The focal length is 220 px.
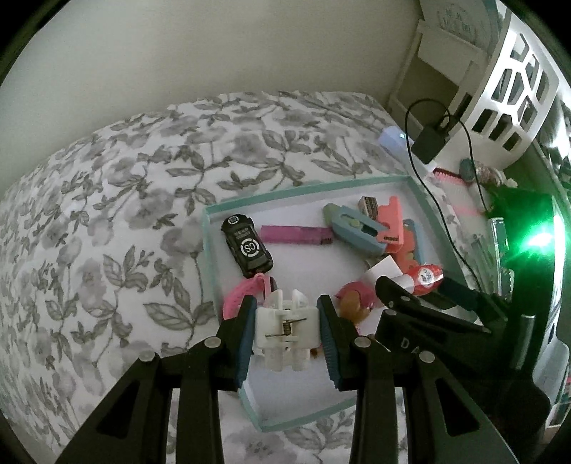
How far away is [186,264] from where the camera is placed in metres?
0.23

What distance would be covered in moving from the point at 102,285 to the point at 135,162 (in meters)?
0.20

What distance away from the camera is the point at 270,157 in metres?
0.30

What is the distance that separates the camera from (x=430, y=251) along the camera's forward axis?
26.0 cm

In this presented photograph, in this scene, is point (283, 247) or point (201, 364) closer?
point (201, 364)

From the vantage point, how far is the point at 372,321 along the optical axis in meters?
0.21

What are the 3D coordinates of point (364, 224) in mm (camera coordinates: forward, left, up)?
(234, -89, 23)

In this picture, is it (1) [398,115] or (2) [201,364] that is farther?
(1) [398,115]

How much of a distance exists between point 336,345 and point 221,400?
6.63 inches

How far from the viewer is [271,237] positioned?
0.24 meters

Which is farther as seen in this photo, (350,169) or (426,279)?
(350,169)

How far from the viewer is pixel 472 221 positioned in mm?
322

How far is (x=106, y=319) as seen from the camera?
0.606 ft

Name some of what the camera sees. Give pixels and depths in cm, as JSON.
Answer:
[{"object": "small white clip", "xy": [286, 328], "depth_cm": 11.1}]

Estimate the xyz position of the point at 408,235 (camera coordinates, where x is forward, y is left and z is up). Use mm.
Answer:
(232, -147, 11)

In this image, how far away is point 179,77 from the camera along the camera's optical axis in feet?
1.10

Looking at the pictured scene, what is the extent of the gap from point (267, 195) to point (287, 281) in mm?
97

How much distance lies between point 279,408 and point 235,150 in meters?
0.34
